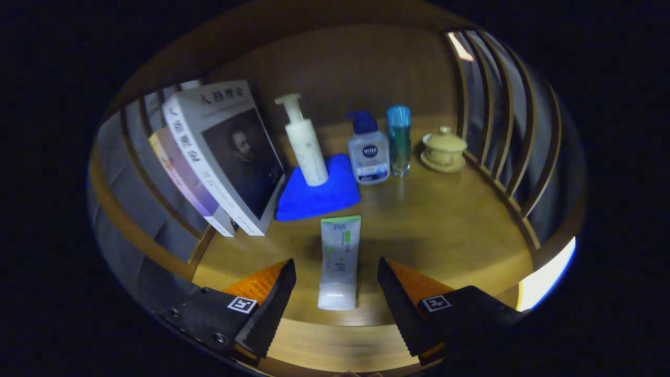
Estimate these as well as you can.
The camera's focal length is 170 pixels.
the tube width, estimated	1.6 in
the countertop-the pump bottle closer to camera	The countertop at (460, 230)
